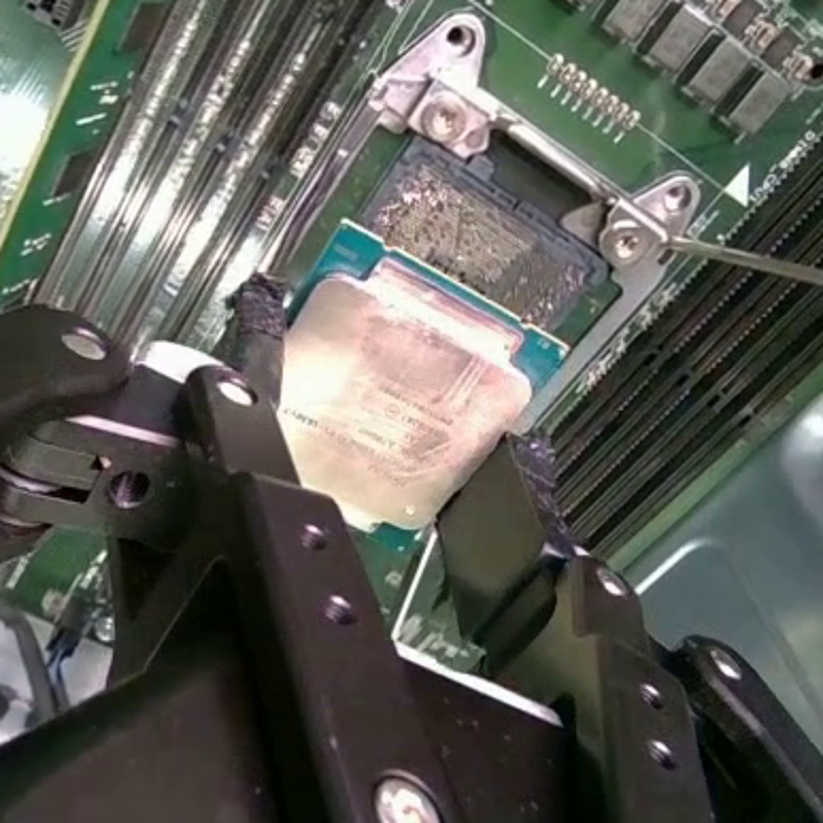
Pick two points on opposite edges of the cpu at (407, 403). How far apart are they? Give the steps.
Real span ≈ 4.1 cm
Endpoints: (286, 334), (487, 449)
Apparent span = √((487 − 286)² + (449 − 334)²) = 232 px
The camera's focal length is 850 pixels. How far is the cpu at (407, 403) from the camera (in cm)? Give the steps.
Depth = focal length × real span ÷ apparent span = 850 × 4.1 ÷ 232 = 15.0 cm
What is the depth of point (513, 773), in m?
0.08
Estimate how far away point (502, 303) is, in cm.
18.5
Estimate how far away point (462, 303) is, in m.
0.14
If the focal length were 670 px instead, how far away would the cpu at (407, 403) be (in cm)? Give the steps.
Depth = focal length × real span ÷ apparent span = 670 × 4.1 ÷ 232 = 11.8 cm
